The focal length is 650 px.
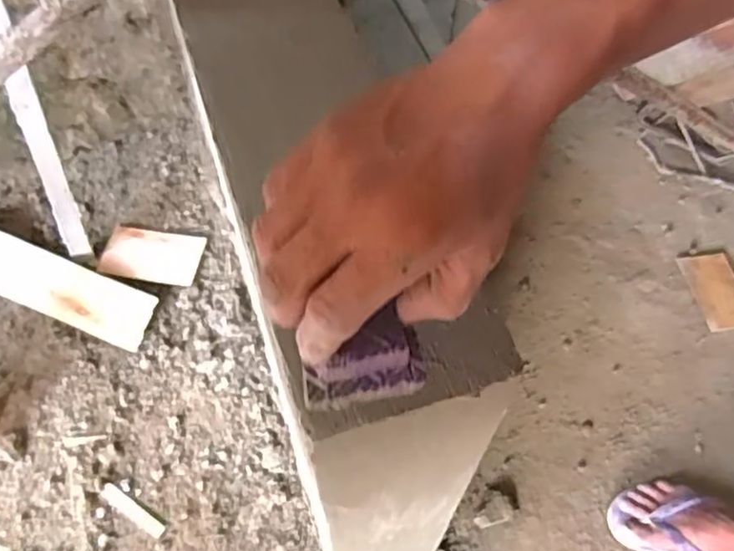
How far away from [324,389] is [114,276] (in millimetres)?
972

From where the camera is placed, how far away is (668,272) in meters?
1.224

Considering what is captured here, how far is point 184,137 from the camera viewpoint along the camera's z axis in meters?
1.309

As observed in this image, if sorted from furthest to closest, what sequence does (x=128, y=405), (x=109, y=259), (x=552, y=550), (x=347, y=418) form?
(x=109, y=259)
(x=128, y=405)
(x=552, y=550)
(x=347, y=418)

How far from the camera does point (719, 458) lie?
103.3 centimetres

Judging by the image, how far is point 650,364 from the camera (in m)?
1.127

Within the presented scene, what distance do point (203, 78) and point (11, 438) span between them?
2.687 ft

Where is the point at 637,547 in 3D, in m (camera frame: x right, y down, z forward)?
(0.402, 0.403, 0.947)

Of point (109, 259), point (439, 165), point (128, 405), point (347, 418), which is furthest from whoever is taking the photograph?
point (109, 259)

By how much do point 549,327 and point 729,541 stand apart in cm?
42.5

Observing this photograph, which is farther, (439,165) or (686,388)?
(686,388)

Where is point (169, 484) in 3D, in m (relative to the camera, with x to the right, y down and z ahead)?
(-0.307, 0.325, 1.010)

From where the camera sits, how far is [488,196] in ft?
0.895

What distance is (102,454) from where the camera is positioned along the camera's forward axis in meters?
1.034

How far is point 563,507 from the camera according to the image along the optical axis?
0.992 m

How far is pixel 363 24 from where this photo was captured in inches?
44.90

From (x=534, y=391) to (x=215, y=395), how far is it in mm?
532

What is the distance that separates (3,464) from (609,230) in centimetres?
114.8

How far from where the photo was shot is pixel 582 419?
1071 mm

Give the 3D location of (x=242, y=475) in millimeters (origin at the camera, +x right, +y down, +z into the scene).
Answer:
(-193, 309, 1004)

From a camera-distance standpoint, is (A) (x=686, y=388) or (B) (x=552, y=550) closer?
(B) (x=552, y=550)

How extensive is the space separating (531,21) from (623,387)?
3.160ft
